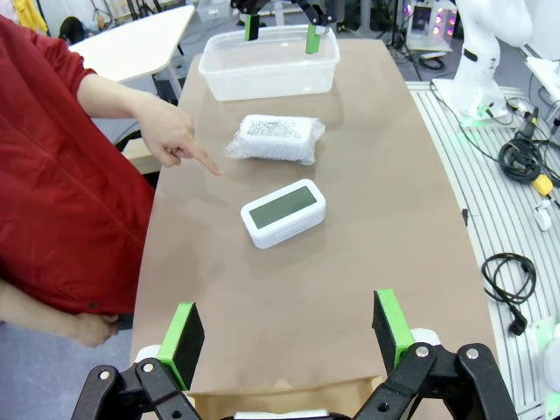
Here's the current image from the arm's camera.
Input: What's the camera's distance to pixel <472, 28>?
Output: roughly 24.6 in
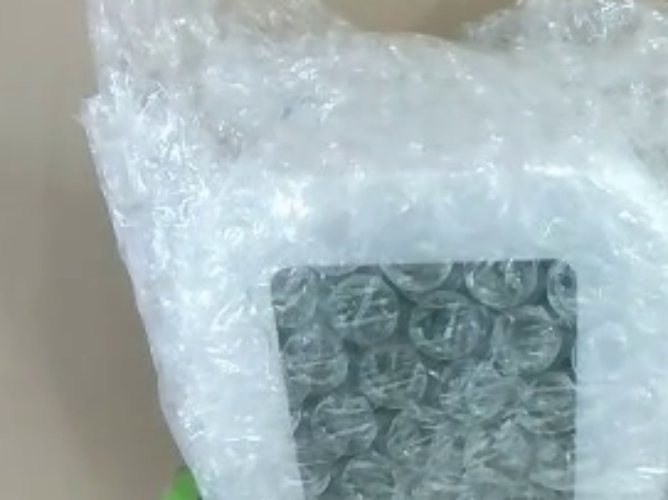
Input: What's the camera's distance to pixel <380, 6>?
Output: roughly 6.1 in
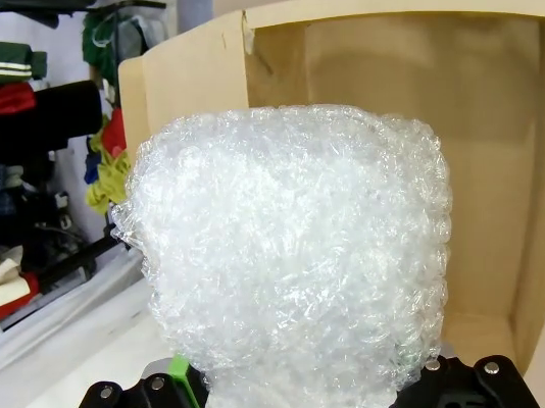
Input: What's the camera's distance to pixel <519, 193>?
Output: roughly 9.1 in
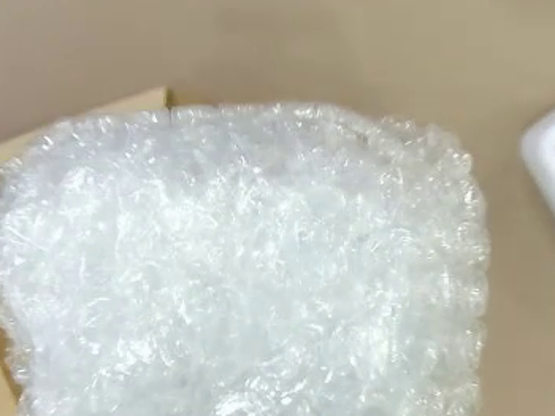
Input: What's the camera's distance to pixel <183, 153>?
Output: roughly 3.5 in
